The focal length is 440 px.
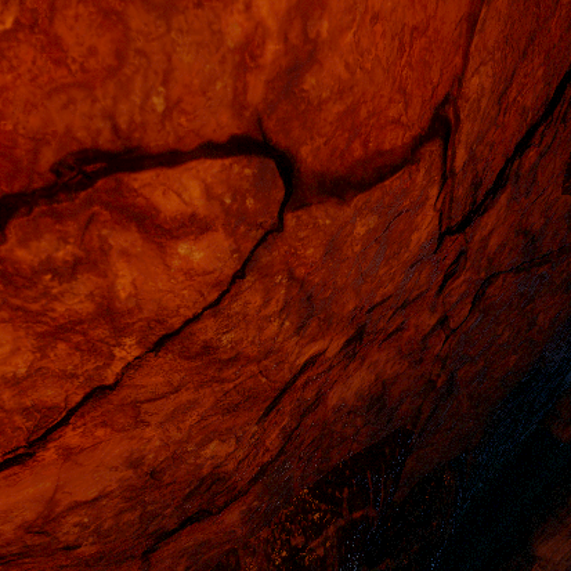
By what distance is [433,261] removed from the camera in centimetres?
162

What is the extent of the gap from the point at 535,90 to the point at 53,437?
1.70 meters

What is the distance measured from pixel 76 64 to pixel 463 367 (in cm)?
222

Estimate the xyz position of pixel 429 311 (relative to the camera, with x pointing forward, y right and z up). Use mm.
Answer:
(1891, 639, -119)

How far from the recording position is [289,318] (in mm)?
1187

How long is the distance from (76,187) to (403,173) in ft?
2.36

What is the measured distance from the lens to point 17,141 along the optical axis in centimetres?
71

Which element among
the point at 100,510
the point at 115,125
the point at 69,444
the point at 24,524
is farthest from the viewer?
the point at 100,510

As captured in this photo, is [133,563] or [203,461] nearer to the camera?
[203,461]

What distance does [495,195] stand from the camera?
5.28ft

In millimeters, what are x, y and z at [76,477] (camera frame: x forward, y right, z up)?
(1097, -495, -465)

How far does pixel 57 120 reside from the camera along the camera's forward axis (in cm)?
72

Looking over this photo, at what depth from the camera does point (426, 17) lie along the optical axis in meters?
0.98

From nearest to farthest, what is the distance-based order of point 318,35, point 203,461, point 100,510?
1. point 318,35
2. point 100,510
3. point 203,461

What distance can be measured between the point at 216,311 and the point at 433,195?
73cm

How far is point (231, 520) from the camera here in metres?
1.71

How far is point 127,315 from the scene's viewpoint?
0.92 meters

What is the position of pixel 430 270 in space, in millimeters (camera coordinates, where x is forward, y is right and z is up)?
(1649, 561, 55)

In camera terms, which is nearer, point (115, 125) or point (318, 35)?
point (115, 125)

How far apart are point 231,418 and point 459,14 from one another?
4.00 ft

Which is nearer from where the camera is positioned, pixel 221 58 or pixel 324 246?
pixel 221 58

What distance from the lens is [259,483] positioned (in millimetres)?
1686

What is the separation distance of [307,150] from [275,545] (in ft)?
5.83
